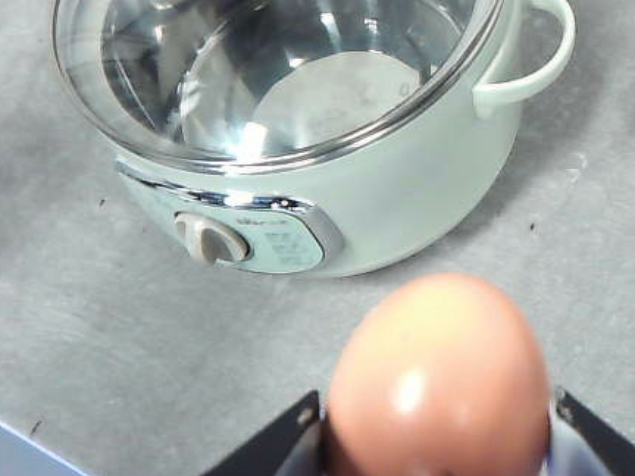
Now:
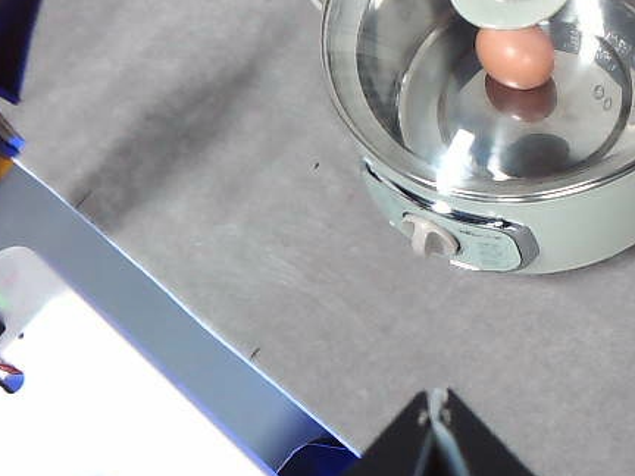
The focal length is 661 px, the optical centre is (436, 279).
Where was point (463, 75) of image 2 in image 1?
[254, 80]
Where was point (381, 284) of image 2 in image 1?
[186, 320]
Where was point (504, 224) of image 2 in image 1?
[290, 203]
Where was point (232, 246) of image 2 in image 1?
[4, 306]
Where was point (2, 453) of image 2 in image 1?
out of view
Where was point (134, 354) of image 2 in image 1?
out of view
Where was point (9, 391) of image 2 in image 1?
out of view
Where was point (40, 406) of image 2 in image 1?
out of view
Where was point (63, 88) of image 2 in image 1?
out of view
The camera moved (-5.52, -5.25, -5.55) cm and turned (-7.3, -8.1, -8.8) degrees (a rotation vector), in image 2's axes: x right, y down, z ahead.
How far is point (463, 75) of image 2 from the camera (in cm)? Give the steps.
In image 1: (254, 80)
Lens distortion: small
Corrected for the turn = (254, 80) rotated by (7.3, 8.1, 8.8) degrees = (384, -29)
Shift in y = -29 - 75 = -104 px
Pixels from centre = -29 - 279 = -308 px
Depth = (focal length × move down - pixels from centre × move ahead) / shift = (661 × (-5.25) - (-308) × (-5.55)) / (-104) = (-3470.25 - 1709.4) / (-104) = -5179.65 / (-104) = 49.8 cm
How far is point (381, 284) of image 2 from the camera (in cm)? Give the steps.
In image 1: (186, 320)
Lens distortion: small
Corrected for the turn = (186, 320) rotated by (7.3, 8.1, 8.8) degrees = (290, 206)
Shift in x = 290 - 381 = -91 px
Pixels from centre = 290 - 436 = -146 px
Depth = (focal length × move right - pixels from centre × move ahead) / shift = (661 × (-5.52) - (-146) × (-5.55)) / (-91) = (-3648.72 - 810.3) / (-91) = -4459.02 / (-91) = 49.0 cm
